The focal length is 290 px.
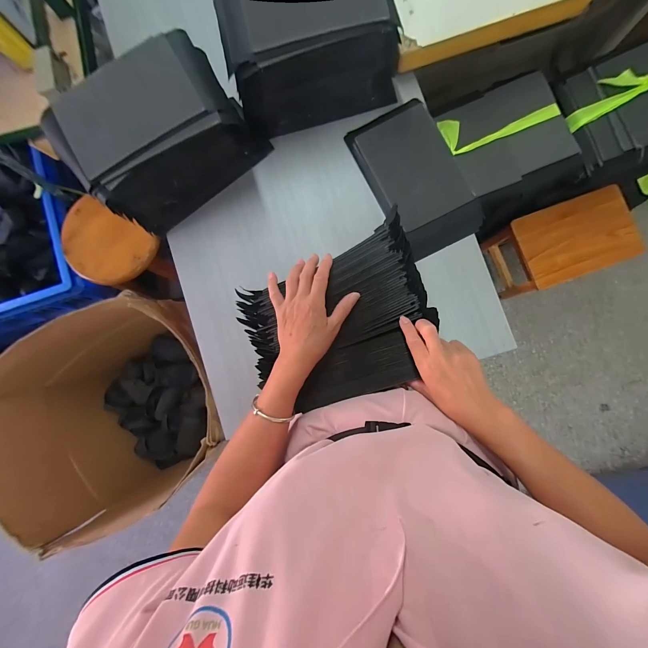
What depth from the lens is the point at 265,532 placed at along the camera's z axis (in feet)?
0.697

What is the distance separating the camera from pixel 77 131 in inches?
18.13

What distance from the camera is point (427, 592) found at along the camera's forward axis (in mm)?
169

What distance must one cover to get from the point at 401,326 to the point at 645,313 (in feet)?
4.537

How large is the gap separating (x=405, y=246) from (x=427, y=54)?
1.368 ft

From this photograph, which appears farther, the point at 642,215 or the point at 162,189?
the point at 642,215

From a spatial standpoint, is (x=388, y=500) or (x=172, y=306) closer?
(x=388, y=500)

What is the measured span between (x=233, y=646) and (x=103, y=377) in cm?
129.7

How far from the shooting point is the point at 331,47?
46.8 centimetres

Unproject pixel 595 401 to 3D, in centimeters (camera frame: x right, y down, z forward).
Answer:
(110.0, 31.4, 119.3)

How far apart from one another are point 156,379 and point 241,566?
1160mm

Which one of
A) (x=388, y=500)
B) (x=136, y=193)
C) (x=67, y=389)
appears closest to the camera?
(x=388, y=500)

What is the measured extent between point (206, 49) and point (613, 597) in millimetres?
967

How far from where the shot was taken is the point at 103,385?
3.832ft

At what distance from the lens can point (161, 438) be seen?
3.932ft

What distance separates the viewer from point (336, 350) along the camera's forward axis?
1.384 ft

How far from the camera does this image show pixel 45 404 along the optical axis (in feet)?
3.203

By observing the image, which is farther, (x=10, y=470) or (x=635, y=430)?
(x=635, y=430)

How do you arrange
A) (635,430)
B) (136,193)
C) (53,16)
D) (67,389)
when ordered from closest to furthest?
(136,193) < (53,16) < (67,389) < (635,430)

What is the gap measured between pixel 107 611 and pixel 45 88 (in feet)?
2.885

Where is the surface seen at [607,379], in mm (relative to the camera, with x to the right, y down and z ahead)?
(1150, 223, 1192)

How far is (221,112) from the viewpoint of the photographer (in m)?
0.469

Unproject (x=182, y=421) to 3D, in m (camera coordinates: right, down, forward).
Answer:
(-0.598, 0.412, 1.244)
